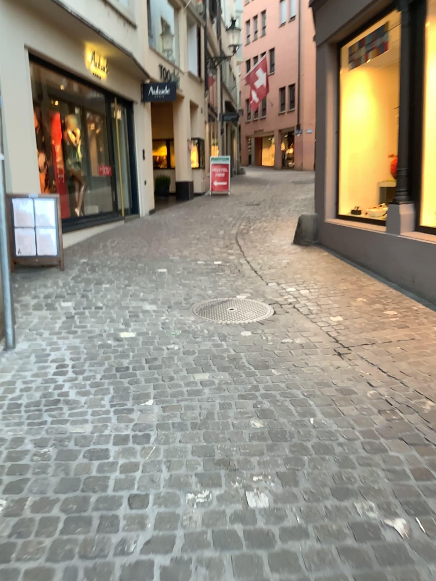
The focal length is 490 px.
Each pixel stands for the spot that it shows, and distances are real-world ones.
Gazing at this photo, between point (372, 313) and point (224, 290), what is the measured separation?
4.55ft

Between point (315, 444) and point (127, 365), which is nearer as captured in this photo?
point (315, 444)

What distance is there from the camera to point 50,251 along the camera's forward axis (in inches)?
187

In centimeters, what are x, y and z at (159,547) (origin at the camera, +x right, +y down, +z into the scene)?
(-19, 86, 159)

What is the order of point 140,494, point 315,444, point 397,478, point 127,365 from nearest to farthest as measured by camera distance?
point 140,494
point 397,478
point 315,444
point 127,365

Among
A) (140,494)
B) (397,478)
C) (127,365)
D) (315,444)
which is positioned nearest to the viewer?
(140,494)

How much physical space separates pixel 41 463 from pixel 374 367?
1.99 meters

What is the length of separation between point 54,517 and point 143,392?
3.19 feet

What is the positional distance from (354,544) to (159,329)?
2.26 meters

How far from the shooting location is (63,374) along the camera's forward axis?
2852 millimetres

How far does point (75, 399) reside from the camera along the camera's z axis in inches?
101

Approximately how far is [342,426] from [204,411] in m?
0.68

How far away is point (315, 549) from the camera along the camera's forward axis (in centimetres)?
159

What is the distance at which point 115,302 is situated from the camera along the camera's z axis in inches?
167

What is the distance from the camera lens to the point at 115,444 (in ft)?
7.05

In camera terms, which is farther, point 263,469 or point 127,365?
point 127,365

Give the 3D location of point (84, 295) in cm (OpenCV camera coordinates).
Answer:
(-120, 10, 440)

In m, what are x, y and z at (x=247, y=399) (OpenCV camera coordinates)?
(0.16, 0.61, 2.59)

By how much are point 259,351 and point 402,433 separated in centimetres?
116

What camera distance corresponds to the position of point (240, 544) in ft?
5.25

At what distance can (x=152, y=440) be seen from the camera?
2193mm

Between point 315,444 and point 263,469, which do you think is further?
point 315,444

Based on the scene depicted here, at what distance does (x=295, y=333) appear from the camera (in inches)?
142
